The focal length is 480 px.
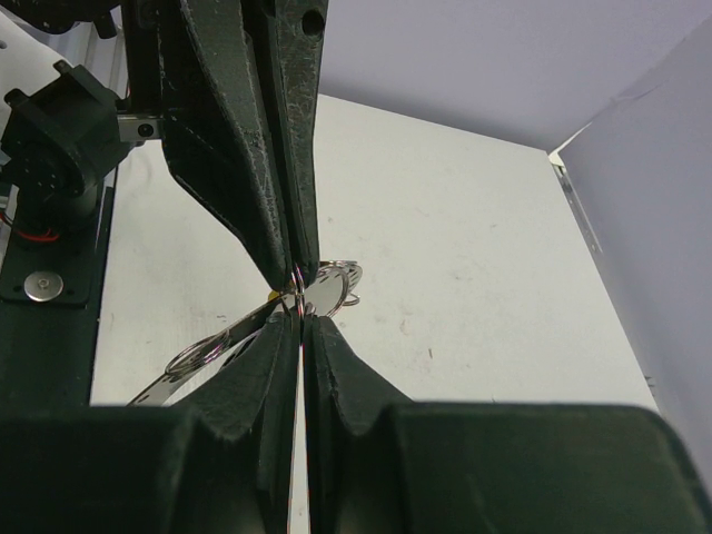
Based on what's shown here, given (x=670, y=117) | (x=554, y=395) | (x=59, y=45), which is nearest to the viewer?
(x=59, y=45)

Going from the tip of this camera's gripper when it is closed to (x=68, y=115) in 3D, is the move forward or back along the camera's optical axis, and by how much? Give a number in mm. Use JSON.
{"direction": "forward", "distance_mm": 176}

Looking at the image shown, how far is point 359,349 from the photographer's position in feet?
1.680

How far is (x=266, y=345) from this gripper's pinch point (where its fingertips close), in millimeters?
37

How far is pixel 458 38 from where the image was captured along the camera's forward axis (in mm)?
678

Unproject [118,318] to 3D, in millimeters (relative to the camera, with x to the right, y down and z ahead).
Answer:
(-211, 46, 411)

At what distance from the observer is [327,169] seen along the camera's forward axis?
62.7cm

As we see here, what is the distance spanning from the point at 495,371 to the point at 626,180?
43.3cm

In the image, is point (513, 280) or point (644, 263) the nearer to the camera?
point (513, 280)

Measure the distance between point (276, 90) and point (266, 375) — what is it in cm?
9.1

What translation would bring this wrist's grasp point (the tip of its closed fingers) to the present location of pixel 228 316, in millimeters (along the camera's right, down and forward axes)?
(-107, 30, 313)

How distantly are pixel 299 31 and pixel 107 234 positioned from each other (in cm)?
37.5

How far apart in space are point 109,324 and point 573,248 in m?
0.678

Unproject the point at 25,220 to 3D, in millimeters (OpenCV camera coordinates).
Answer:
(-295, -41, 403)

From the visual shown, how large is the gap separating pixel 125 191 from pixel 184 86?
36.3 centimetres

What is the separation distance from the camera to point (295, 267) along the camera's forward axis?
0.148 metres

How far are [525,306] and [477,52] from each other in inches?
14.32

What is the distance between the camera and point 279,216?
14.5 cm

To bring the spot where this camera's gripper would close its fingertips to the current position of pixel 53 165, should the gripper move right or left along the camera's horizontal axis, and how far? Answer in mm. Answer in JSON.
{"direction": "left", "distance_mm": 198}

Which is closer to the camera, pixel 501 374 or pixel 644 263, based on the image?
pixel 501 374

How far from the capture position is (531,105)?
0.815 m

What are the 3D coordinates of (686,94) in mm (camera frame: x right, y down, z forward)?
(474, -249, 735)

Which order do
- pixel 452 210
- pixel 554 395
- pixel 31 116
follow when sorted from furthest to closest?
1. pixel 452 210
2. pixel 554 395
3. pixel 31 116

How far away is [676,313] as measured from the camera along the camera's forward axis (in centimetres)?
72.2

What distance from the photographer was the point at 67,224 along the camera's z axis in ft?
1.338

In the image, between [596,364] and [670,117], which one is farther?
[670,117]

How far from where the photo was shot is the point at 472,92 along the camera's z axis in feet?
2.527
